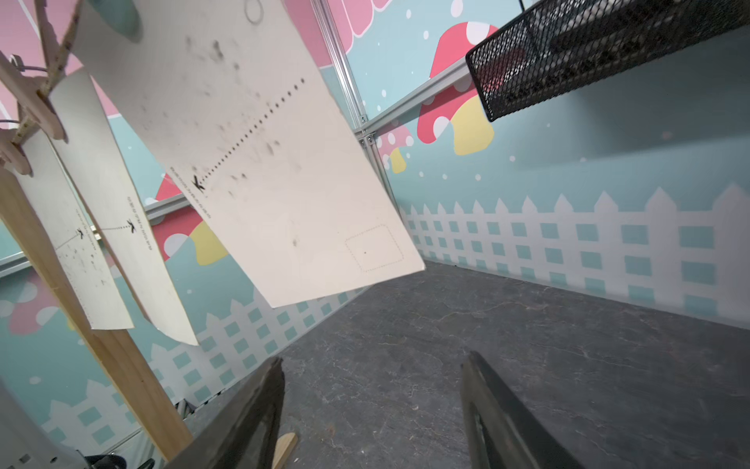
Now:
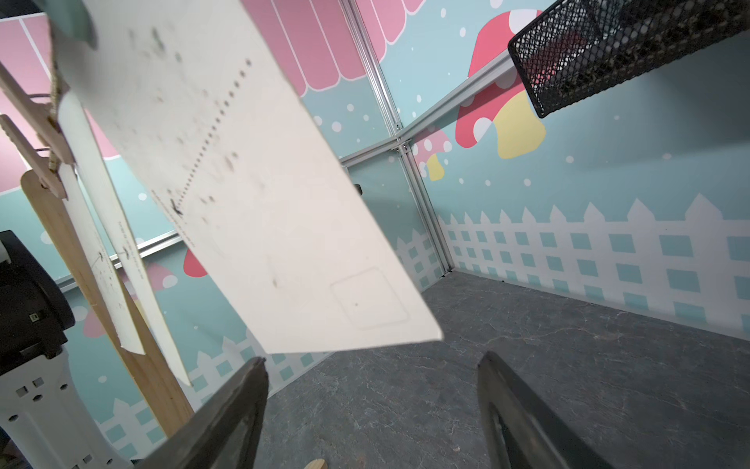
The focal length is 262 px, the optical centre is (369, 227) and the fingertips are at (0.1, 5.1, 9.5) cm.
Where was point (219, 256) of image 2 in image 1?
[239, 224]
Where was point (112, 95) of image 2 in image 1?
[145, 82]
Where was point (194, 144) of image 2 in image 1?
[237, 132]
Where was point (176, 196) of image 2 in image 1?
[202, 172]
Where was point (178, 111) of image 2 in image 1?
[225, 105]
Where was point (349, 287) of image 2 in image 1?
[360, 241]
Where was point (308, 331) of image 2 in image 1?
[320, 279]
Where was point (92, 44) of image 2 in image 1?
[133, 38]
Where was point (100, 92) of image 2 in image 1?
[130, 77]
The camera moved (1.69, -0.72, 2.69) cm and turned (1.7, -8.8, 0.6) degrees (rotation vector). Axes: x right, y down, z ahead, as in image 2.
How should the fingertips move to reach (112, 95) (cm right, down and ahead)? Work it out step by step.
Same point in image 1: (145, 82)
Lens distortion: small
Corrected for the turn = (145, 82) rotated by (-1.7, 8.8, -0.6) degrees = (208, 108)
Parallax in x = 208 - 112 = 96 px
Pixels from centre = 208 - 369 = -161 px
Depth = (focal length * move right - pixels from centre * move ahead) / parallax = (262 * 1.69 - (-161) * 2.69) / 96 = (442.78 - (-433.09)) / 96 = 875.87 / 96 = 9.1 cm
Right of the camera: about -9.0 cm
Down from the camera: about -4.3 cm
Offset = (right, down, depth) - fingertips = (-9.0, -4.3, 9.1) - (0.1, 5.1, 9.5) = (-9.1, -9.4, -0.4) cm
Between the fingers? no
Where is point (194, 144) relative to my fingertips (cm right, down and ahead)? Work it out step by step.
Same point in image 1: (237, 132)
Lens distortion: small
Corrected for the turn = (237, 132) rotated by (-1.7, 8.8, -0.6) degrees = (284, 147)
Parallax in x = 284 - 194 = 90 px
Pixels from centre = 284 - 369 = -85 px
Depth = (focal length * move right - pixels from centre * move ahead) / parallax = (262 * 1.69 - (-85) * 2.69) / 90 = (442.78 - (-228.65)) / 90 = 671.43 / 90 = 7.5 cm
Right of the camera: about -5.0 cm
Down from the camera: about -2.2 cm
Offset = (right, down, depth) - fingertips = (-5.0, -2.2, 7.5) - (0.1, 5.1, 9.5) = (-5.1, -7.3, -2.0) cm
Between the fingers? no
